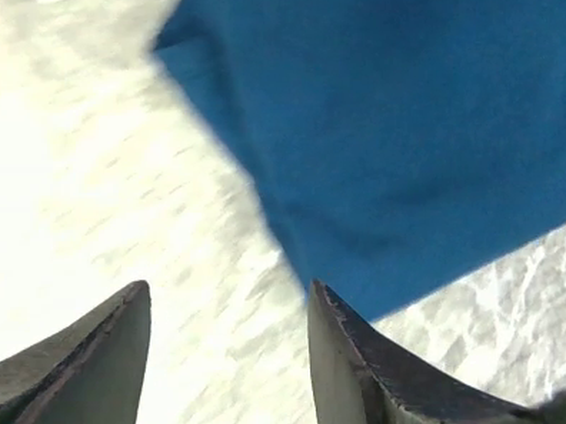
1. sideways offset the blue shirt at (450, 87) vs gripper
Looks like 9.8 centimetres to the right.
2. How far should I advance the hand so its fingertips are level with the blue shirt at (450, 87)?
The blue shirt at (450, 87) is 13.3 centimetres ahead.
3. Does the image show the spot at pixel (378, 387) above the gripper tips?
No.
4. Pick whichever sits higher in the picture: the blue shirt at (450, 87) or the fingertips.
In the picture, the blue shirt at (450, 87) appears higher than the fingertips.
